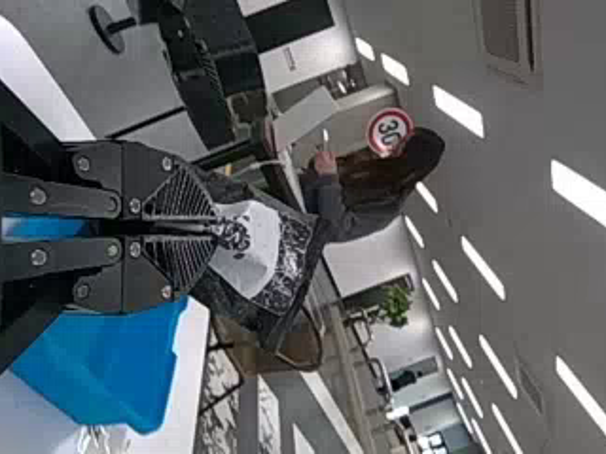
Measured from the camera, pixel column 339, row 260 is 10.19 meters away.
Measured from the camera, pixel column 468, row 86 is 3.91 meters away.
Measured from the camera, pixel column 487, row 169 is 4.19 meters away.
